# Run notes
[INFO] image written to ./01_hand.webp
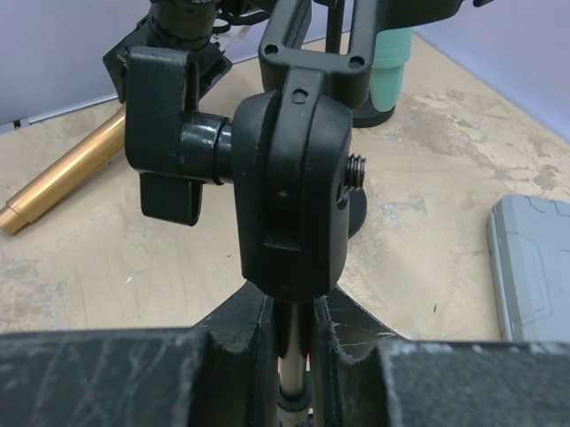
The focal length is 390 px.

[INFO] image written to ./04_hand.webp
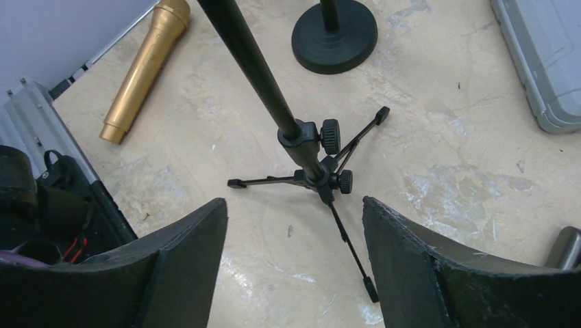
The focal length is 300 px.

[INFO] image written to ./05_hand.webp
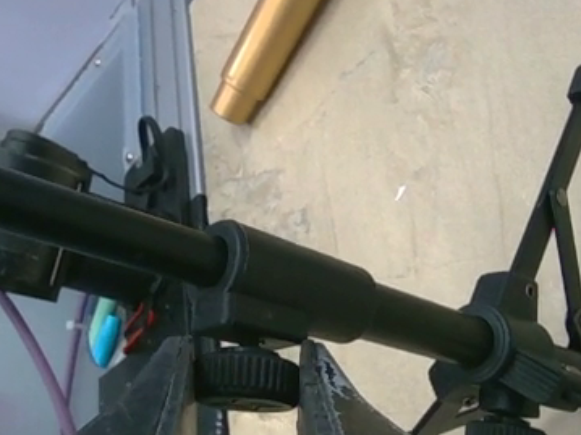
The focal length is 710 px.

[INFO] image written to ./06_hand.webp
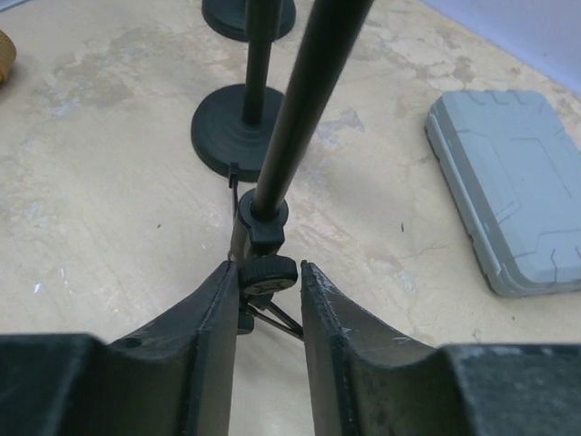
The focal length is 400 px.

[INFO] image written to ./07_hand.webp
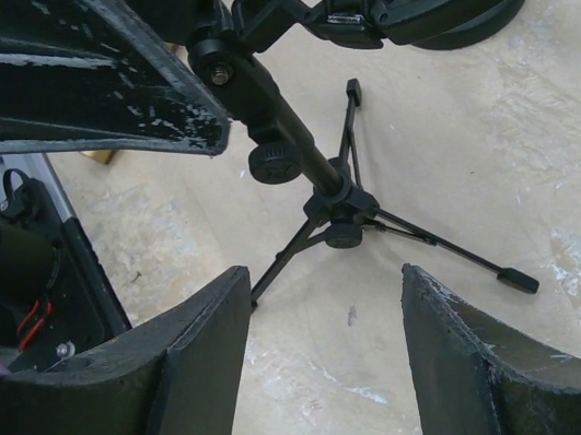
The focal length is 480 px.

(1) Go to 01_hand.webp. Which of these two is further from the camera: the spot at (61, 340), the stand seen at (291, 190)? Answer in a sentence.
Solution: Between the spot at (61, 340) and the stand seen at (291, 190), the one lying at greater depth is the stand seen at (291, 190).
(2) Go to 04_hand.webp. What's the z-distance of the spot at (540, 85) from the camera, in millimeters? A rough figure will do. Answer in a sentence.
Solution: The spot at (540, 85) has a depth from the camera of 275 mm.
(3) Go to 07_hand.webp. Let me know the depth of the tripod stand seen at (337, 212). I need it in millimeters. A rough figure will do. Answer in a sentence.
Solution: The tripod stand seen at (337, 212) has a depth from the camera of 271 mm.
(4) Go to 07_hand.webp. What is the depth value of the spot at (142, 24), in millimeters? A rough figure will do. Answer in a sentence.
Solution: The distance from the camera to the spot at (142, 24) is 119 mm.
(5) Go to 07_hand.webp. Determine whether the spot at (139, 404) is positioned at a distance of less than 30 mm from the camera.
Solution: no
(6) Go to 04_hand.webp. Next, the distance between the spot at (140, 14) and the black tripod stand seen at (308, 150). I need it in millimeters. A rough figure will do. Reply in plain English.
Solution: Straight-line distance, the spot at (140, 14) to the black tripod stand seen at (308, 150): 527 mm.
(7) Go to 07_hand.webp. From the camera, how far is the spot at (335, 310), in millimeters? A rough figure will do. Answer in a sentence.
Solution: From where the picture was taken, the spot at (335, 310) is about 316 mm away.
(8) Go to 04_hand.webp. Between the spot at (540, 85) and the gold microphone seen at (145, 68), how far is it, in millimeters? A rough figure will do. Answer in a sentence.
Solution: The gold microphone seen at (145, 68) and the spot at (540, 85) sit about 463 mm from each other.
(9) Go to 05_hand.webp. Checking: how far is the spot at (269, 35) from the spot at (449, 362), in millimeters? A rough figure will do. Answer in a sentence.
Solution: As the crow flies, the spot at (269, 35) to the spot at (449, 362) is 269 mm.
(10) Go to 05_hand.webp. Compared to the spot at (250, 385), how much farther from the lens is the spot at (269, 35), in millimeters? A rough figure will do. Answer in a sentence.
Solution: Compared with the spot at (250, 385), the spot at (269, 35) is farther from the lens by 286 mm.
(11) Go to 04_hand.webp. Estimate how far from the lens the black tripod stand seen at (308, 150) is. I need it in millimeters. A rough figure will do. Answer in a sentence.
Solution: The black tripod stand seen at (308, 150) sits 185 mm from the camera.
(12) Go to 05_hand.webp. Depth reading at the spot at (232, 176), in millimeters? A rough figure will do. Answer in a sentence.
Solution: The image puts the spot at (232, 176) at a depth of 448 mm.
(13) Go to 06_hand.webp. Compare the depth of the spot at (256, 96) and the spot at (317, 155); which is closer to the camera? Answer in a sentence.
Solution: Weighing the spot at (256, 96) against the spot at (317, 155) for camera distance, the nearer is the spot at (256, 96).
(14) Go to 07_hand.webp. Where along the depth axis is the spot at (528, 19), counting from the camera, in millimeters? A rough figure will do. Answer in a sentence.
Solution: The camera is separated from the spot at (528, 19) by 327 mm.
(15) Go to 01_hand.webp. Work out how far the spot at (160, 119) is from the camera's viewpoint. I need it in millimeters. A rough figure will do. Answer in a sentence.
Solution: By my estimate, the spot at (160, 119) is 91 mm from the camera.
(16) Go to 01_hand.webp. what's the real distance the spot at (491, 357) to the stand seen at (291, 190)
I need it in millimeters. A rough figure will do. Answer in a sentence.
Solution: The distance from the spot at (491, 357) to the stand seen at (291, 190) is 45 mm.
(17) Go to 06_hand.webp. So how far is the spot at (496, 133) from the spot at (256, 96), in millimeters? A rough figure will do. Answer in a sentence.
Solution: The direct distance between the spot at (496, 133) and the spot at (256, 96) works out to 217 mm.
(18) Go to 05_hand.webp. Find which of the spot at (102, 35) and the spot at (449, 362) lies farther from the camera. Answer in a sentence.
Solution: As for the spot at (102, 35) and the spot at (449, 362), the farther away is the spot at (102, 35).
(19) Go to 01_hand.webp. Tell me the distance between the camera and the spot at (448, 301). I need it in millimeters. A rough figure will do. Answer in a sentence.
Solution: The range from the camera to the spot at (448, 301) is 364 mm.
